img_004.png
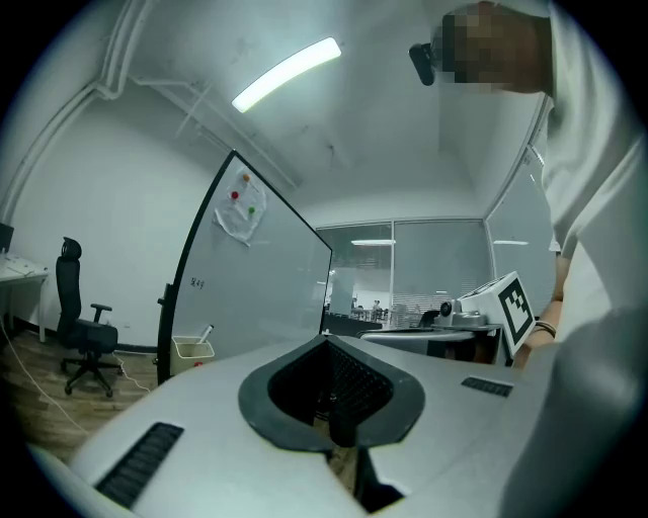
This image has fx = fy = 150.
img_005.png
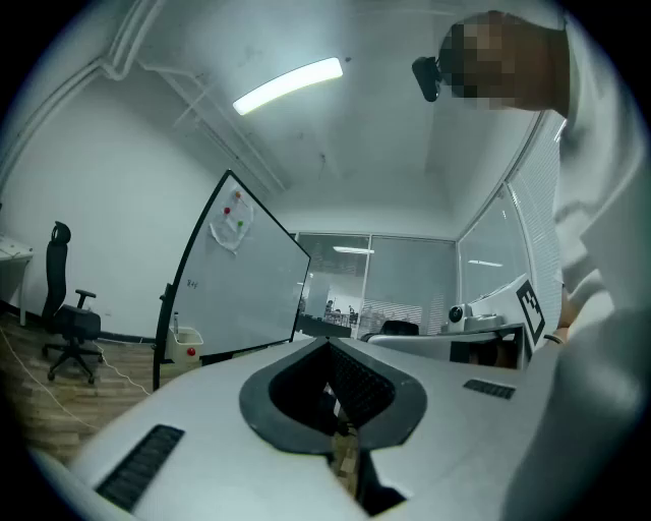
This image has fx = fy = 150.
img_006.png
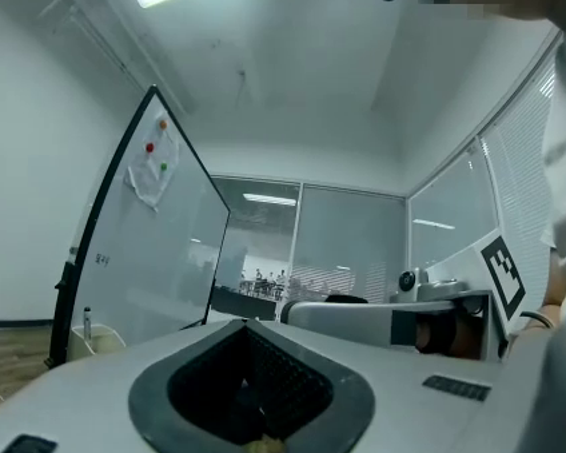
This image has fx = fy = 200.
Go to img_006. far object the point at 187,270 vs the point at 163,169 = the point at 187,270
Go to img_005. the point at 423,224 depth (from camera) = 6.7 ft
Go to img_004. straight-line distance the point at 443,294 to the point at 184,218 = 11.5 ft
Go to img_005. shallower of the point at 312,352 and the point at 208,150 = the point at 312,352
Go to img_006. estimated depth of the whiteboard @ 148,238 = 2.0 ft
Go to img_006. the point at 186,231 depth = 2.9 ft
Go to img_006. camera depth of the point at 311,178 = 7.9 ft
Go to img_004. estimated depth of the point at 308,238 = 3.7 ft
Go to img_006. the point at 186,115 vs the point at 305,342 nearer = the point at 305,342
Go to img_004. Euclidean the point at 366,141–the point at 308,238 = 7.1 ft
